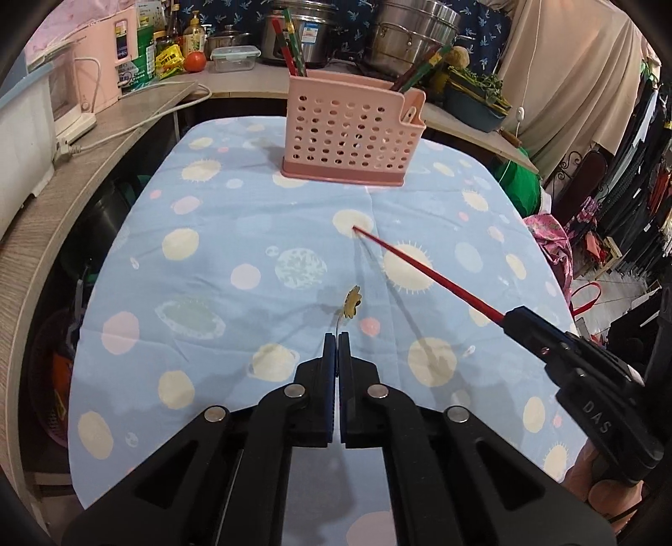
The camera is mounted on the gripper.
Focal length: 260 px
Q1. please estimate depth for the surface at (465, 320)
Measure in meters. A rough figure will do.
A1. 0.26 meters.

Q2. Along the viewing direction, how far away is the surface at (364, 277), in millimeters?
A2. 266 millimeters.

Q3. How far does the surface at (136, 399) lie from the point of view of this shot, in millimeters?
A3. 150 millimeters.

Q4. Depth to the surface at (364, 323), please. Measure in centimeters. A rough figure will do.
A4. 24 centimeters.

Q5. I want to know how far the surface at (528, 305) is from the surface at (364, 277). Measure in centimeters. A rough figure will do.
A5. 25 centimeters.

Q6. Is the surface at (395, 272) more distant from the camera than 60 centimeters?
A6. No.

